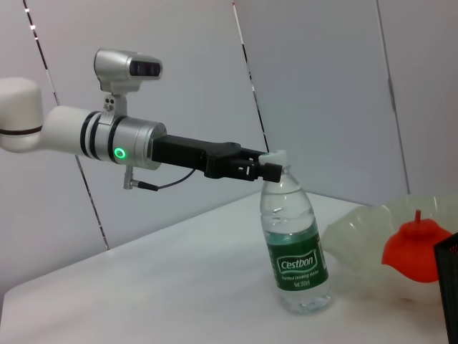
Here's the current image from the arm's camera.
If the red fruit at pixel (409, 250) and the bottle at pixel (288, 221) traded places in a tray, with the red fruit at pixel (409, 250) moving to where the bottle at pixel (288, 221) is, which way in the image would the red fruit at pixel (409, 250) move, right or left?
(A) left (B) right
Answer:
A
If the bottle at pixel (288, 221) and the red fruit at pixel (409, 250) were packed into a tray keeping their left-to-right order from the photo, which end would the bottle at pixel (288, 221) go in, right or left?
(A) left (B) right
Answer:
A
